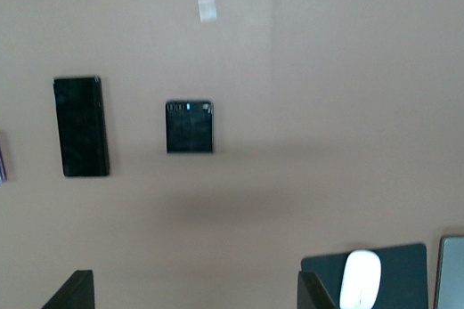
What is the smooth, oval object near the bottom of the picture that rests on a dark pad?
It is a computer mouse.
The length of the item at (81,126) is what? I need it in millimeters. Reply in plain English.
The longest visible dimension of the item at (81,126) is 157 mm.
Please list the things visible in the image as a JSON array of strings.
["black rectangular object resembling a phone", "smaller, nearly square black object", "white computer mouse", "dark mouse pad", "grey object at the right edge", "thin dark object at the left edge", "strip of pale tape", "black gripper fingers"]
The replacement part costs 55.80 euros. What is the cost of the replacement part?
The replacement part costs 55.80 euros.
I need the width of the item at (81,126). I need it in millimeters. Reply in plain English.
Width-wise, the item at (81,126) comes in at 76 mm.
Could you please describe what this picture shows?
The picture shows a pale surface holding two black objects, one rectangular and one nearly square, along with a white mouse on a dark pad, with black gripper fingers visible at the bottom edge.
